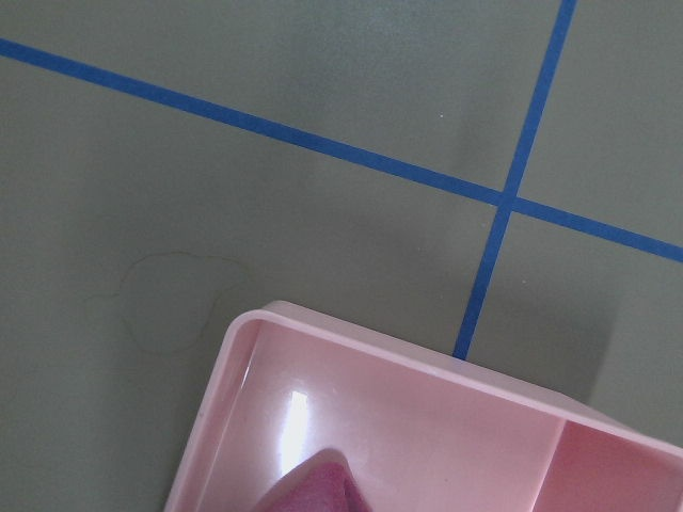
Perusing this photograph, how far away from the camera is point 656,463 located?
0.269 m

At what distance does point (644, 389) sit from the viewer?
0.351m

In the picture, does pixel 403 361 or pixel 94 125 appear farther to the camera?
pixel 94 125

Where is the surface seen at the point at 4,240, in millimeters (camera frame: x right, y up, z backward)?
(-218, 9, -317)

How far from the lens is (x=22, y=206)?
12.45 inches

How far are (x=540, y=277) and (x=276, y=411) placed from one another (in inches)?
7.96

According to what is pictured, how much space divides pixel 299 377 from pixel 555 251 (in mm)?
196

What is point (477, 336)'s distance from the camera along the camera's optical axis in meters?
0.340

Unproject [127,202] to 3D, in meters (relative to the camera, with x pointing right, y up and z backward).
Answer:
(-0.140, 0.034, -0.320)

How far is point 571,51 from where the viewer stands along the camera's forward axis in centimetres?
33.3

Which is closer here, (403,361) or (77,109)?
(403,361)

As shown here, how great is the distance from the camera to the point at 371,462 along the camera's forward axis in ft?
1.113

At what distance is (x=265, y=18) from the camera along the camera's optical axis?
0.319 meters

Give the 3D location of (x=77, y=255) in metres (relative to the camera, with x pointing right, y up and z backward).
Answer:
(-0.172, -0.001, -0.320)

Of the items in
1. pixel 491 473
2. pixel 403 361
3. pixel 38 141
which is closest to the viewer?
pixel 403 361

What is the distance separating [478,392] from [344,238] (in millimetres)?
141

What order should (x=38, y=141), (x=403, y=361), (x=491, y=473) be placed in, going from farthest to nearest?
(x=491, y=473)
(x=38, y=141)
(x=403, y=361)

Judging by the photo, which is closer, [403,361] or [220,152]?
[403,361]

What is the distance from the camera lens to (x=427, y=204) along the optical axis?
333mm

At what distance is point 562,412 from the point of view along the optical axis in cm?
24.0

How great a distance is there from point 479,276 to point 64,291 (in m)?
0.276

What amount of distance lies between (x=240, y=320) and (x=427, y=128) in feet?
0.610

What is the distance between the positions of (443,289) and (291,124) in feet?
0.493
